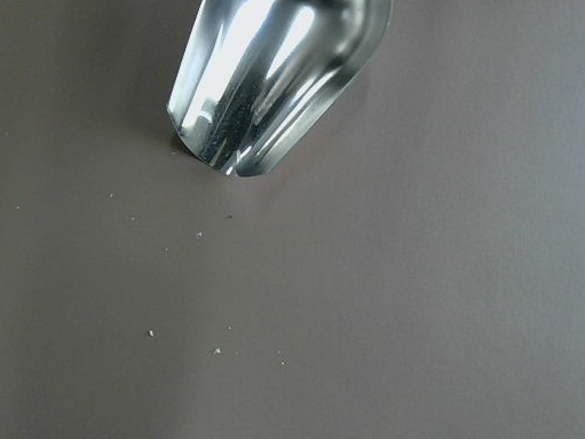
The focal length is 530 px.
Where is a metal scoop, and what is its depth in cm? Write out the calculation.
Pixel: (294, 16)
Endpoints: (201, 5), (351, 79)
Size in the image = √((351 − 201)² + (79 − 5)²) = 167 px
True size ≈ 9.1 cm
Distance = focal length × true size / size in the image = 530 × 9.1 / 167 = 28.9 cm
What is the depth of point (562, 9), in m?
0.33
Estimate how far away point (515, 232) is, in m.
0.32
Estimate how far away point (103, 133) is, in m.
0.32
